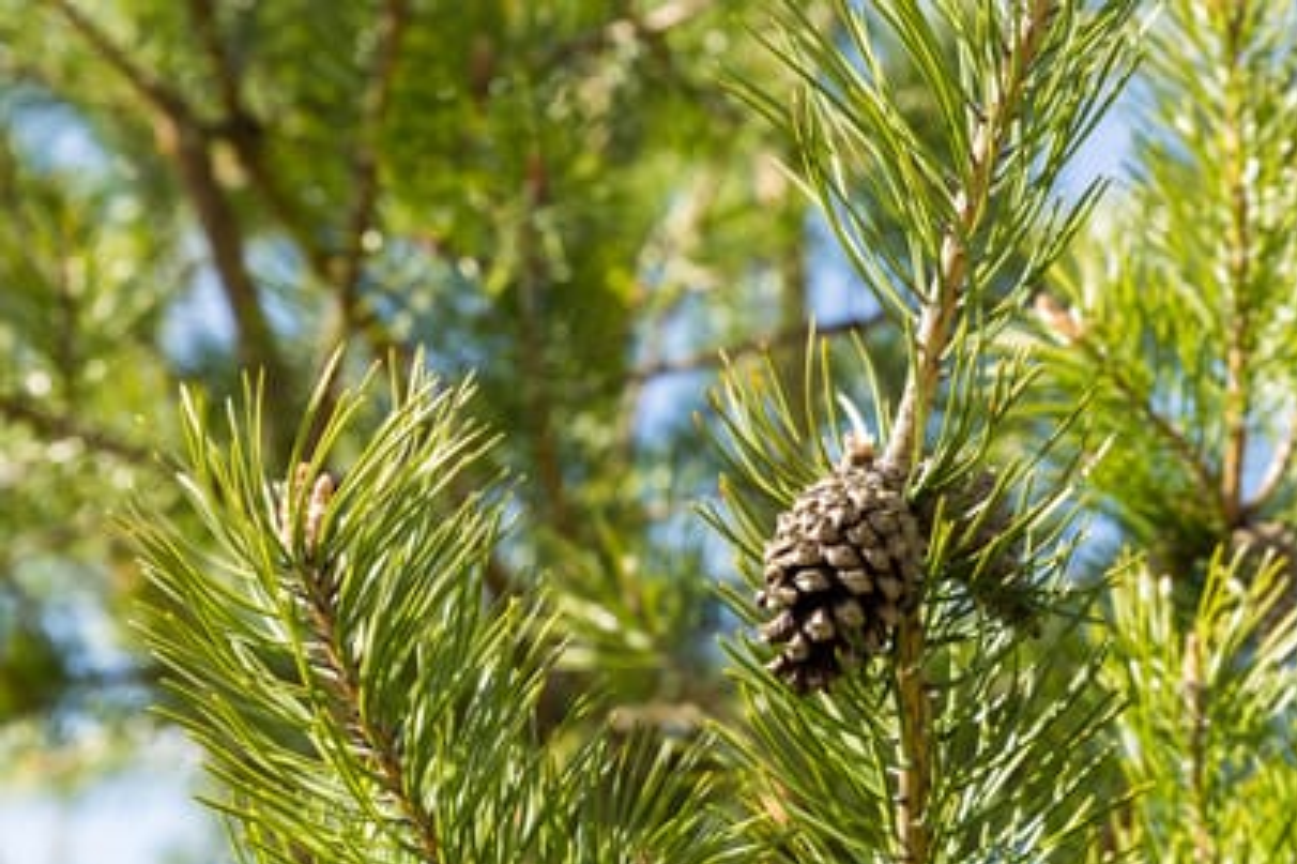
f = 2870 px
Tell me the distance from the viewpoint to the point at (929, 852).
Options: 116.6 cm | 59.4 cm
59.4 cm
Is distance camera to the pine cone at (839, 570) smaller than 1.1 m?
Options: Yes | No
Yes
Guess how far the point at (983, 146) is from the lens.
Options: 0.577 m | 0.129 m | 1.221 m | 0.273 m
0.577 m
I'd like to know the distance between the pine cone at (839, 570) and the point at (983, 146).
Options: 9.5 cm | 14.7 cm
9.5 cm
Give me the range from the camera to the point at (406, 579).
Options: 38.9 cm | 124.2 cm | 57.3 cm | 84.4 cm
57.3 cm
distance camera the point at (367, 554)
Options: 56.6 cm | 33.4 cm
56.6 cm
